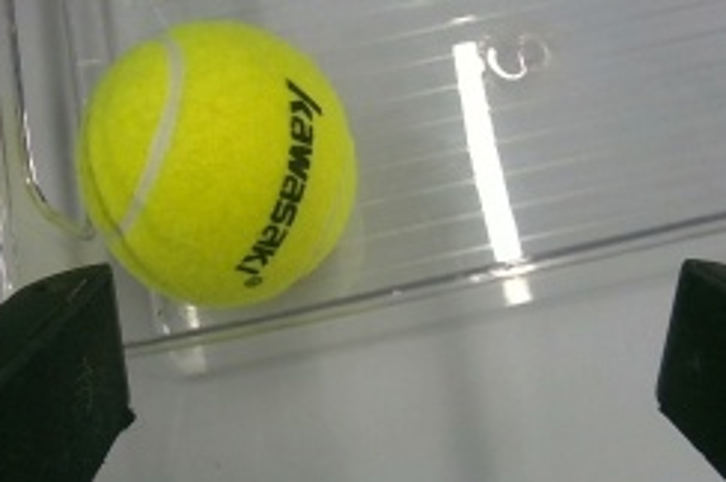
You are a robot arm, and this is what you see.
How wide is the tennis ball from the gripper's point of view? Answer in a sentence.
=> The true width of the tennis ball is 62 millimetres.
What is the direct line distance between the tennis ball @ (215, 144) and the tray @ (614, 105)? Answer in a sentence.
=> The tennis ball @ (215, 144) and the tray @ (614, 105) are 134 millimetres apart.
